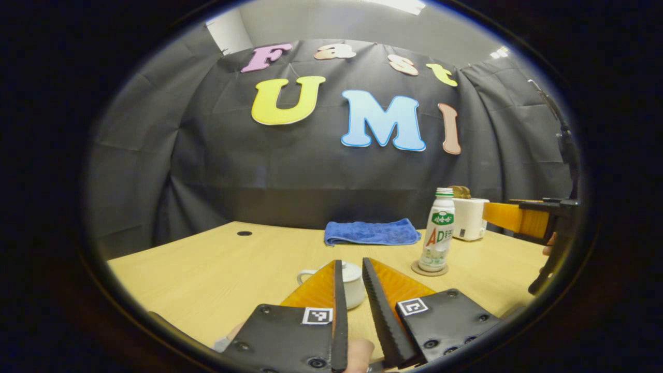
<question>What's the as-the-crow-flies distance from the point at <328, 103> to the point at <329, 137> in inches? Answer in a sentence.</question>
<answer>Between the point at <328, 103> and the point at <329, 137>, the distance is 7.6 inches.</answer>
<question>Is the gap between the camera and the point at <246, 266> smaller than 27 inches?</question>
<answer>Yep</answer>
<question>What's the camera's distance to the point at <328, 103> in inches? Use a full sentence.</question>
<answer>The distance between the camera and the point at <328, 103> comes out to 25.9 inches.</answer>
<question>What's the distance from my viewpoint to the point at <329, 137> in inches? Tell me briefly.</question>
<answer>The depth at the point at <329, 137> is 25.7 inches.</answer>
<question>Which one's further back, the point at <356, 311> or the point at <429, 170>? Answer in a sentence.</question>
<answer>Comparing the point at <429, 170> and the point at <356, 311>, the more distant object is the point at <429, 170>.</answer>
